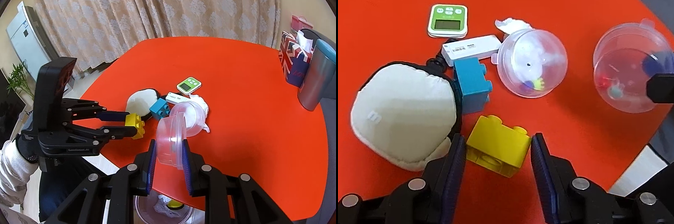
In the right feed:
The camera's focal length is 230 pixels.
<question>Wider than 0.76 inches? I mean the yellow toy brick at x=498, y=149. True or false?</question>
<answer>True.</answer>
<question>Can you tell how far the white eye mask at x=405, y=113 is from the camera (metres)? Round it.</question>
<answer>0.15 metres.</answer>
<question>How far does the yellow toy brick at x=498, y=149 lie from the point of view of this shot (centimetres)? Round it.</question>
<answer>12 centimetres.</answer>
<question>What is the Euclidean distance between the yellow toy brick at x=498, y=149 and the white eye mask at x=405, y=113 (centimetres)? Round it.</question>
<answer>8 centimetres.</answer>
